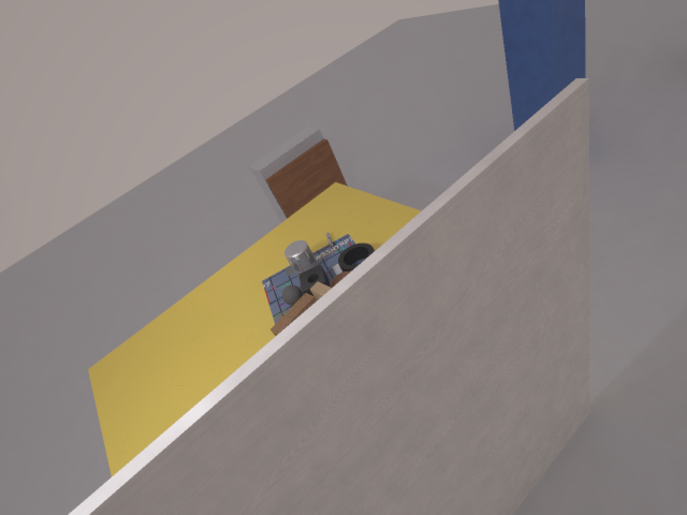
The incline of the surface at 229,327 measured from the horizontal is 0 deg.
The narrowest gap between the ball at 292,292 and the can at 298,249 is 4.4 centimeters.
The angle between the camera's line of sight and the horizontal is 36 deg.
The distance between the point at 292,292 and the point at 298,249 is 12.5 centimeters.
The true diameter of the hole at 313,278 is 3.5 centimeters.
